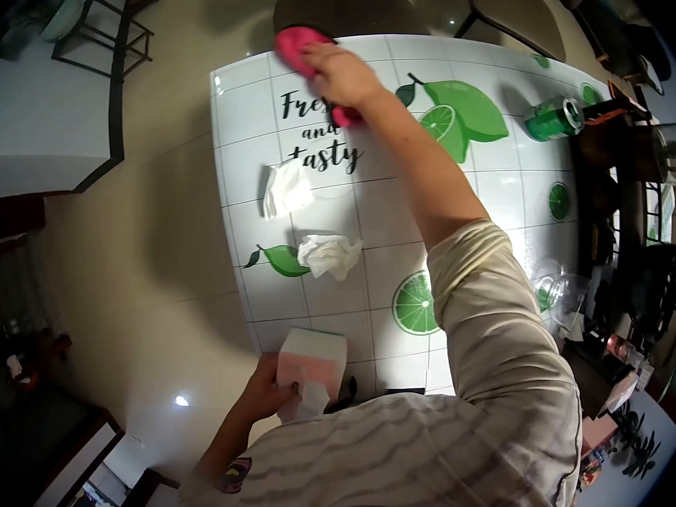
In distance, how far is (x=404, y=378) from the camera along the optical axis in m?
0.434

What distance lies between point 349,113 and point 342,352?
1.129 ft

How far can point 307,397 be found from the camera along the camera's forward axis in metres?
0.336

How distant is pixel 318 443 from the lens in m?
0.221

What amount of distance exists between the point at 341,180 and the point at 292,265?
5.88 inches

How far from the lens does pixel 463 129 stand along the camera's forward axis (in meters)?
0.344

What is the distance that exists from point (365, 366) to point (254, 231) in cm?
30.0

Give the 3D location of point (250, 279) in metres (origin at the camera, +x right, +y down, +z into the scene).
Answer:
(-0.140, 0.042, 0.404)

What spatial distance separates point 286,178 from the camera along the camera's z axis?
360 mm

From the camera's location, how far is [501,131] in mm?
341

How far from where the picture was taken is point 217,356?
5.513 ft

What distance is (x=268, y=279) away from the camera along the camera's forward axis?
0.403 meters

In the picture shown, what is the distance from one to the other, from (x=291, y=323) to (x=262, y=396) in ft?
0.438

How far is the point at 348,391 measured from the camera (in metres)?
0.438

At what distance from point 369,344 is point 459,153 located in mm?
346

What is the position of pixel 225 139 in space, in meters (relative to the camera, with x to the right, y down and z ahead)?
(-0.178, -0.183, 0.361)

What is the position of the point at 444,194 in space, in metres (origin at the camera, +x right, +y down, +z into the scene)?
(0.108, -0.059, 0.243)
